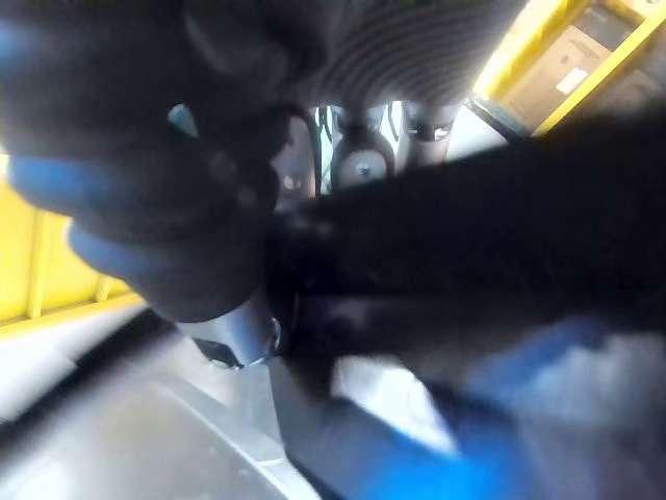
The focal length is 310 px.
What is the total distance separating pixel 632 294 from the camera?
0.103 m

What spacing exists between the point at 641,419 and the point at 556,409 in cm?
2.3

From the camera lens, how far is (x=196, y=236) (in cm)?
6.6

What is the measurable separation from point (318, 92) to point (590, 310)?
108 mm

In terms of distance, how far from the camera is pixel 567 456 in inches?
4.06

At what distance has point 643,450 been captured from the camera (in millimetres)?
91

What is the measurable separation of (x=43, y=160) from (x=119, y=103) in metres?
0.016

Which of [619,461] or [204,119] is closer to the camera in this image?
[204,119]

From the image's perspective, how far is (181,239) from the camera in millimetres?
64

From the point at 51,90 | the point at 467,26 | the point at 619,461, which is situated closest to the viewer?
the point at 51,90

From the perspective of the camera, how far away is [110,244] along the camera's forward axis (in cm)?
6.1

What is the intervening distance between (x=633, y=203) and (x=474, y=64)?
62 mm

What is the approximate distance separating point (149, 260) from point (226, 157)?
27 millimetres

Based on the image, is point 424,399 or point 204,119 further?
point 424,399

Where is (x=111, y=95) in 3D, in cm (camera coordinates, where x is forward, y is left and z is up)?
(4.0, 2.7, 2.1)

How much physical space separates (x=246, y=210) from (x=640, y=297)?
0.418 ft

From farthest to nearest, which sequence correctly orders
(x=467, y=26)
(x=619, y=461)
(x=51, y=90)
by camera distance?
(x=619, y=461)
(x=467, y=26)
(x=51, y=90)

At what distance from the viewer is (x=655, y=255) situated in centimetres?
8.8

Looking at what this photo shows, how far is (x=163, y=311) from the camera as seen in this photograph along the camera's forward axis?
0.083 meters

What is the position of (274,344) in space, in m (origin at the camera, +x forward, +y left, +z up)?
(0.134, 0.021, -0.036)

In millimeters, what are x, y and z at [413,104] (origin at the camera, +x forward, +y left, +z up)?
(102, -30, 51)

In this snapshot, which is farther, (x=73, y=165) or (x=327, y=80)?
(x=327, y=80)

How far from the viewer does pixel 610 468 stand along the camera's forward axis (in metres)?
0.097
